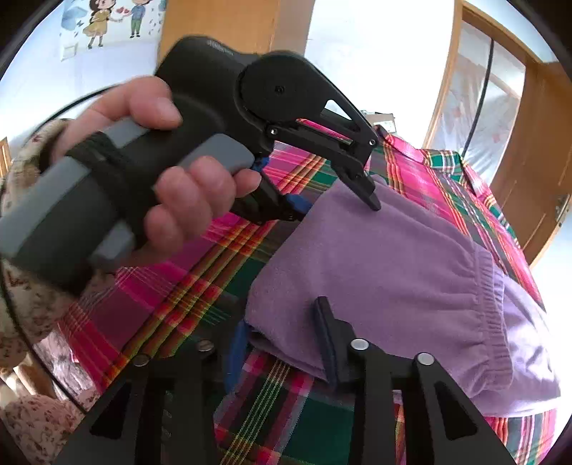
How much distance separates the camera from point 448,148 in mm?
1313

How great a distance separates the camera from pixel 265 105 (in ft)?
0.31

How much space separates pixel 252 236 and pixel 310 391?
0.13 m

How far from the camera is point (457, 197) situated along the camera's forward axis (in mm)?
379

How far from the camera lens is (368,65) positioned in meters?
1.01

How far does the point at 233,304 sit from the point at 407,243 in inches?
5.60

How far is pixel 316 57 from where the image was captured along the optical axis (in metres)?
1.09

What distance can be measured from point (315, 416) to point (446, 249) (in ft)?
0.57

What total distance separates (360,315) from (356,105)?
1556mm

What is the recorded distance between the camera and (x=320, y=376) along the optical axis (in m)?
0.10

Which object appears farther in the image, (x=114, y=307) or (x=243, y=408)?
(x=114, y=307)

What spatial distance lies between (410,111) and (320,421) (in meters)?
1.63

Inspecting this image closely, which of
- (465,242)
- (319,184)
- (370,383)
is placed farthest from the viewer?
(319,184)

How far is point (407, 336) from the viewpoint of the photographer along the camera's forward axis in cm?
11.5

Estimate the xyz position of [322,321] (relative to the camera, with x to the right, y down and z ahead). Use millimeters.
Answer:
(16, 33, 93)

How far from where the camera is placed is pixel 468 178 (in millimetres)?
444

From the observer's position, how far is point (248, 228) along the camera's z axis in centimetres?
19.3

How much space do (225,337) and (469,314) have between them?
178 mm

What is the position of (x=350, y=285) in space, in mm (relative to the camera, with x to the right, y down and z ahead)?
(41, 25, 134)

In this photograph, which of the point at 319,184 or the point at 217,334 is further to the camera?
the point at 319,184

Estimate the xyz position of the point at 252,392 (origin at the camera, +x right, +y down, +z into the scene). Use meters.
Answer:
(-0.017, 0.076, 0.095)

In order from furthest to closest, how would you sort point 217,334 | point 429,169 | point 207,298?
point 429,169, point 207,298, point 217,334

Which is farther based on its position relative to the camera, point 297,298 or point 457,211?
point 457,211
